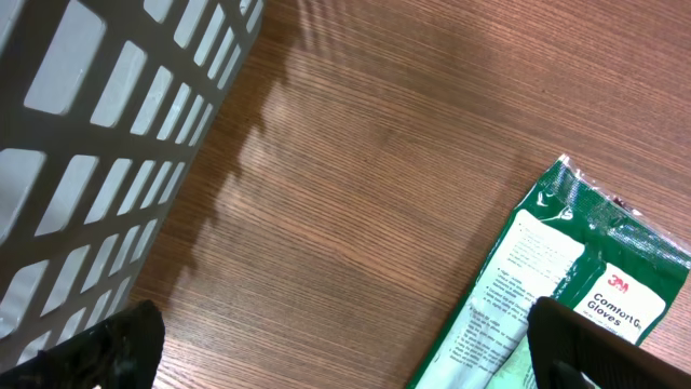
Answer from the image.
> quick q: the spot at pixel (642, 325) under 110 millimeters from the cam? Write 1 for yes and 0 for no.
0
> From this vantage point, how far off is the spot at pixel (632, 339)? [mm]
249 millimeters
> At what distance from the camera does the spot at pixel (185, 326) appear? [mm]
250 millimeters
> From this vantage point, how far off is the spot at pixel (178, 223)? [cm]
24.9 centimeters
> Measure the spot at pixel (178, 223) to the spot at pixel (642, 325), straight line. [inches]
13.4 inches
